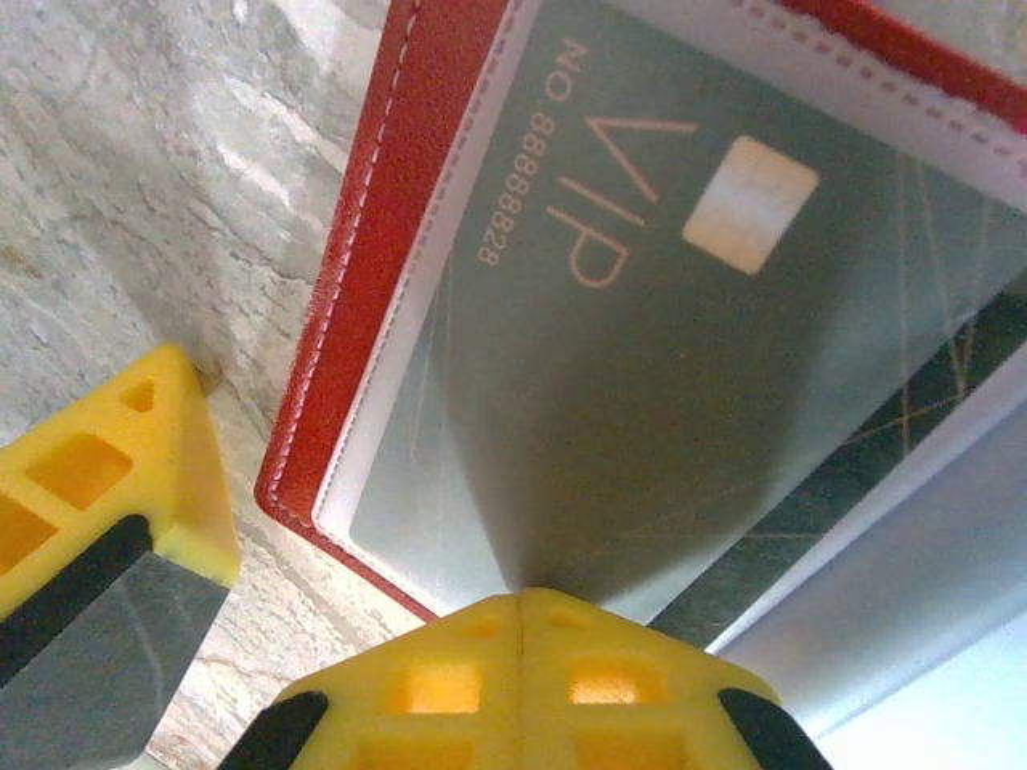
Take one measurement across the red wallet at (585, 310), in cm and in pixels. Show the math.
Actual span ≈ 8.2 cm
Endpoints: (308, 310), (976, 310)
Apparent span = 976 - 308 = 668 px
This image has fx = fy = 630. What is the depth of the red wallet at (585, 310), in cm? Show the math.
Distance = focal length × actual span / apparent span = 630 × 8.2 / 668 = 7.7 cm
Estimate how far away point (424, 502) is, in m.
0.099
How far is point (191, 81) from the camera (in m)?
0.088
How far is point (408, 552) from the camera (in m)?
0.105
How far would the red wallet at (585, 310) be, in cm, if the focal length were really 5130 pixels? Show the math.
Distance = focal length × actual span / apparent span = 5130 × 8.2 / 668 = 63.0 cm
